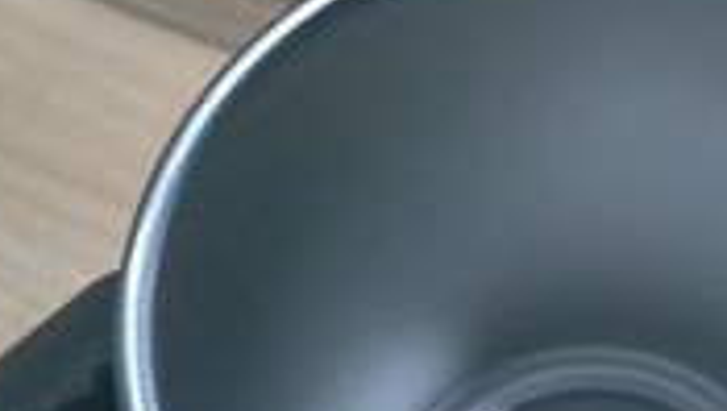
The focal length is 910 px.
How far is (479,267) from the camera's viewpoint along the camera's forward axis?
103 millimetres

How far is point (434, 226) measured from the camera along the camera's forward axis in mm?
98

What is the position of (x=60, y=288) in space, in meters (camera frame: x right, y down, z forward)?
(-0.083, 0.024, 0.277)

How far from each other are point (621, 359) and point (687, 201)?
0.092ft

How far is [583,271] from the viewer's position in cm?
10.6

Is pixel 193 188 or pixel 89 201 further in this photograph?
pixel 89 201

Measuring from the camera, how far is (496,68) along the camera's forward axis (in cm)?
9.1

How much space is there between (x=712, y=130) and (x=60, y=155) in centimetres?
25.5

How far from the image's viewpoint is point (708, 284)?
0.101 m

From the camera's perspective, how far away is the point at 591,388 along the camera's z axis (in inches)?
4.60

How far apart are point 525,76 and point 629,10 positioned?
0.041ft

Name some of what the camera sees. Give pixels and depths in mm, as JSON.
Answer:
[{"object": "cup", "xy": [650, 321], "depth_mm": 109}]

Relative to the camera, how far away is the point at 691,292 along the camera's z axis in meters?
0.103

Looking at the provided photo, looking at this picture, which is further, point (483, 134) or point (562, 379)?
point (562, 379)

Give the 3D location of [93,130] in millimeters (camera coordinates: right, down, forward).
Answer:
(-84, -24, 314)

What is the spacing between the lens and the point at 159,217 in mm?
73

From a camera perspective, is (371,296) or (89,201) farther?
(89,201)
